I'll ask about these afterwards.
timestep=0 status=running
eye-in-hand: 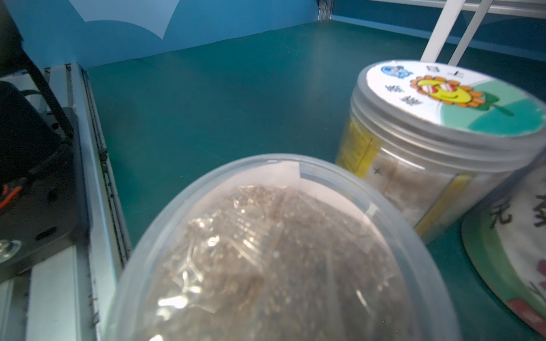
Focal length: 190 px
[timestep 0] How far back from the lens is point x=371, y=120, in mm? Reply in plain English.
Point x=371, y=120 sits 103 millimetres from the camera.
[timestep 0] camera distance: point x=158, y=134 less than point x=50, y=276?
No
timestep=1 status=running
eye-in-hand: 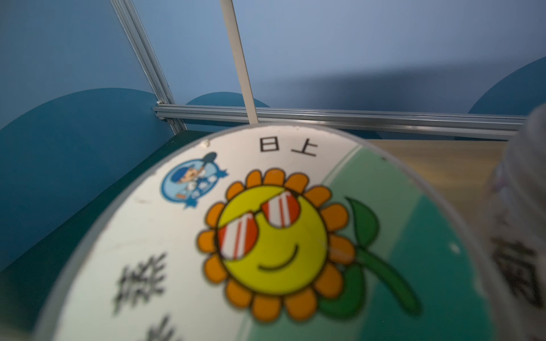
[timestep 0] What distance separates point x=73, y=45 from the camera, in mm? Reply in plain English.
Point x=73, y=45 appears at a camera distance of 347 millimetres.
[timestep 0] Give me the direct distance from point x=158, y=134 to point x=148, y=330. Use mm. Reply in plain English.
Point x=148, y=330 lies at a distance from point x=158, y=134 of about 209 millimetres.
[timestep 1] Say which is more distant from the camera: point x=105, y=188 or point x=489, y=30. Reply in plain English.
Looking at point x=105, y=188 and point x=489, y=30, the one further back is point x=105, y=188.
